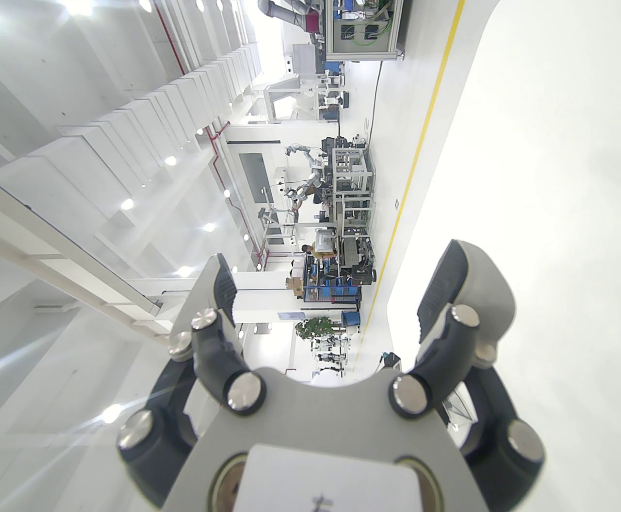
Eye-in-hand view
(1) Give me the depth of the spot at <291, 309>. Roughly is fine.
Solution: About 570 cm.
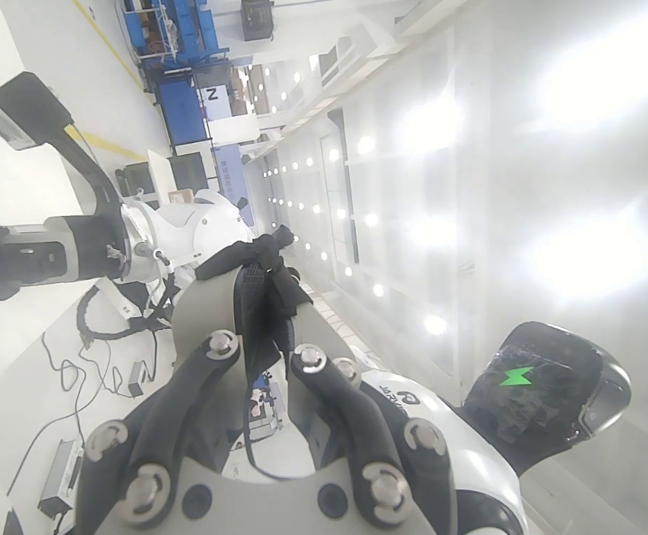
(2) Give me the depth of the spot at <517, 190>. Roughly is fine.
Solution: About 433 cm.
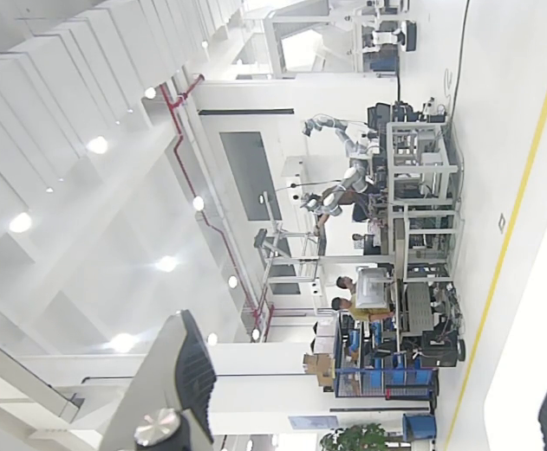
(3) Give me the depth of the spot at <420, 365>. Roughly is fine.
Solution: About 425 cm.
